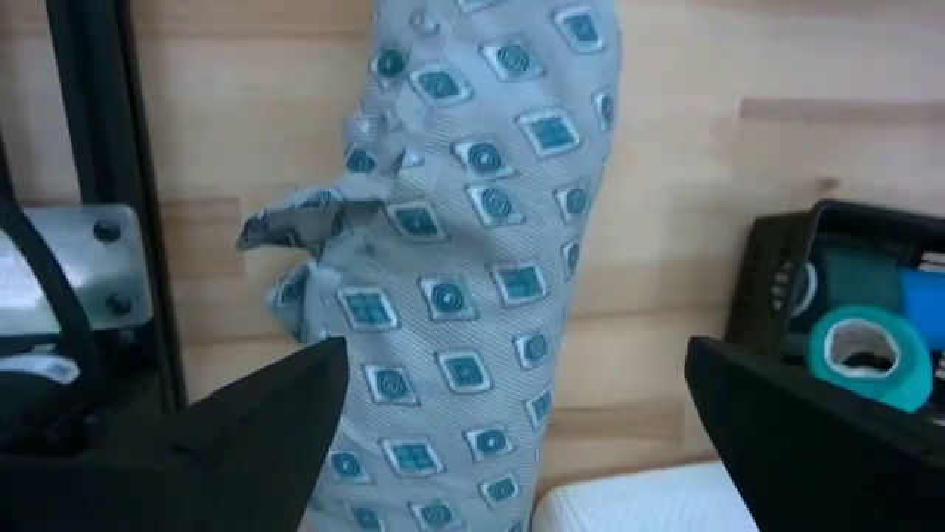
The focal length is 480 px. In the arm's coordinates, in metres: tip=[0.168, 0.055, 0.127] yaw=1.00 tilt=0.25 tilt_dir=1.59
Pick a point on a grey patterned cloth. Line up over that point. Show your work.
Grey patterned cloth: pixel (440, 231)
Going straight down, the gripper lands at: (468, 287)
Error right in the image: about -0.009 m
Error up in the image: about 0.020 m
Image right, in the arm's axes = (cos(yaw), sin(yaw)) = (cos(1.00), sin(1.00)) = (0.540, 0.841)
Image up, in the arm's axes = (-sin(yaw), cos(yaw)) = (-0.841, 0.540)
Move = error right * image right + error up * image up = -0.009 * (0.540, 0.841) + 0.020 * (-0.841, 0.540) = (-0.022, 0.003) m
Goal = tip + move = (0.168, 0.055) + (-0.022, 0.003) = (0.146, 0.058) m
Length of the move = sqrt((-0.022)^2 + 0.003^2) = 0.022 m
Already lined up (within 0.02 m)? 0.022 >= 0.02, so no
